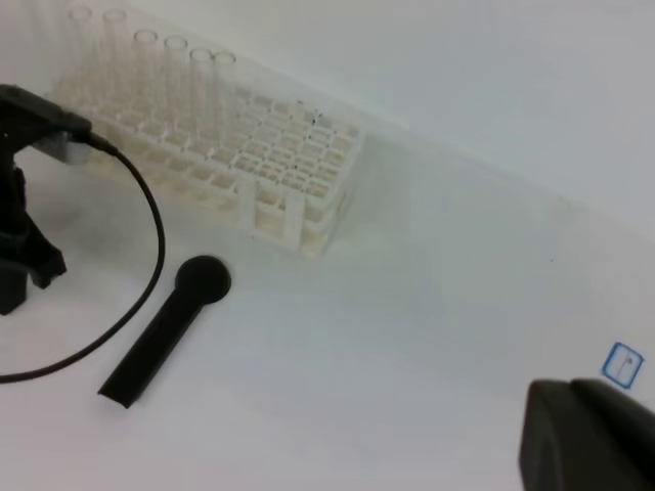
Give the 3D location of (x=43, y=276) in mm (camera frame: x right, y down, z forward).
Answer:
(-176, 8, 405)

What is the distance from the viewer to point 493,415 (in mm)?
457

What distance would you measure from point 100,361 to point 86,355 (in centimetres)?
1.1

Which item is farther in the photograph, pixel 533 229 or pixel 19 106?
pixel 533 229

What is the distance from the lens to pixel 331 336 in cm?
47.4

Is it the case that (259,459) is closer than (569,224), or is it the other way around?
(259,459)

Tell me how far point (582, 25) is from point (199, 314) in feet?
1.193

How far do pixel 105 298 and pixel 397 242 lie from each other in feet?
0.784

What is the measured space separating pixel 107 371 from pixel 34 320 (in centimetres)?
6.7

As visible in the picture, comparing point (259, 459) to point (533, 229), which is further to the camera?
point (533, 229)

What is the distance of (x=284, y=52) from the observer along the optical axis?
0.613 m

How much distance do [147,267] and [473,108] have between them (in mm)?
319

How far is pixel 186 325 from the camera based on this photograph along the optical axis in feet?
1.492

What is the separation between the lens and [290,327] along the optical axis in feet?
1.552

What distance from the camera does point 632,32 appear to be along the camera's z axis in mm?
463

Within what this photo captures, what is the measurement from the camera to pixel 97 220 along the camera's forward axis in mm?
500

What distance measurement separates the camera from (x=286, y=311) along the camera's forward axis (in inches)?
18.88

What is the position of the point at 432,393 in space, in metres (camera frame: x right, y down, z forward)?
(0.085, 0.096, 0.460)

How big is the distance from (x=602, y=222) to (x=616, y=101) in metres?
0.116

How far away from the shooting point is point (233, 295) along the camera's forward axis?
0.481m

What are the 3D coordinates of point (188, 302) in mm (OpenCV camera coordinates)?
(-95, 29, 463)
